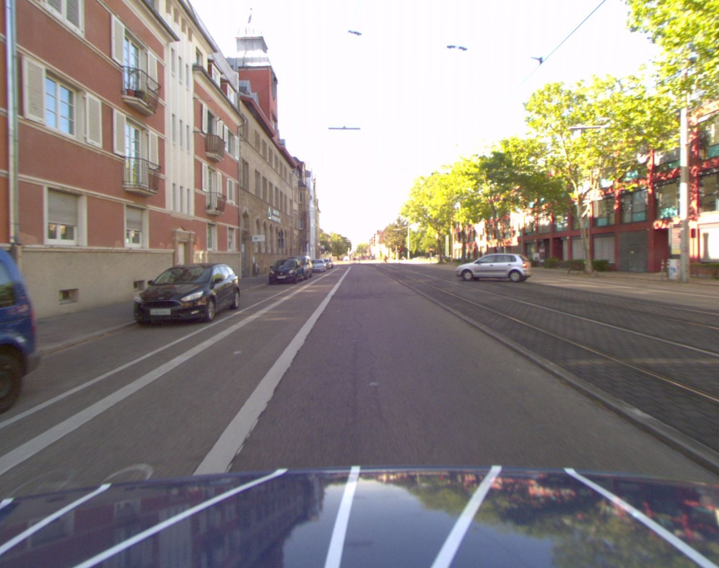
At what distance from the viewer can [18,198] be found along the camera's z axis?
9.85 meters

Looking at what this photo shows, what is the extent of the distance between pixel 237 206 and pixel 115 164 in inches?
552

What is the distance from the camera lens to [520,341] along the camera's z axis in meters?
7.51

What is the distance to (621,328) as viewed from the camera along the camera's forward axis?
332 inches

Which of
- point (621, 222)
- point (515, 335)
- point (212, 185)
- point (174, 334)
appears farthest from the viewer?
point (621, 222)

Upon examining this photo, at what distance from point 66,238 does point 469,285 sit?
1620cm

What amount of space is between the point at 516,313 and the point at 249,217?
24433 mm

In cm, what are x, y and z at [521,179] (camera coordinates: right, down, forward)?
(1239, -806, 3173)

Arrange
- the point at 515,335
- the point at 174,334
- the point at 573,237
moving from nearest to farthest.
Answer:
the point at 515,335
the point at 174,334
the point at 573,237

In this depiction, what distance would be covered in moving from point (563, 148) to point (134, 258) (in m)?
26.3

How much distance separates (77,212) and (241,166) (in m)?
17.6

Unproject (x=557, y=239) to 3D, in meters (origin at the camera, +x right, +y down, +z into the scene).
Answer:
(20.71, -4.77, 43.64)

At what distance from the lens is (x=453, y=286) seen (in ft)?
64.3

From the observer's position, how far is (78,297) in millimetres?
11974

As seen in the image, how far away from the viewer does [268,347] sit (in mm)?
7822

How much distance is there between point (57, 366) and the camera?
6972mm

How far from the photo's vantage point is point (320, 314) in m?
12.0

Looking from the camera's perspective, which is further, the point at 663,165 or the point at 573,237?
the point at 573,237

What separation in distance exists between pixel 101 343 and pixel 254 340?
3339 mm

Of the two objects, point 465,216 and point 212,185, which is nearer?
point 212,185

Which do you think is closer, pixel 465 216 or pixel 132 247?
pixel 132 247

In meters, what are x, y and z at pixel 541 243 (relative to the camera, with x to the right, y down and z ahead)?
(20.61, -4.64, 47.25)

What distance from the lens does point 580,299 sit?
44.1ft
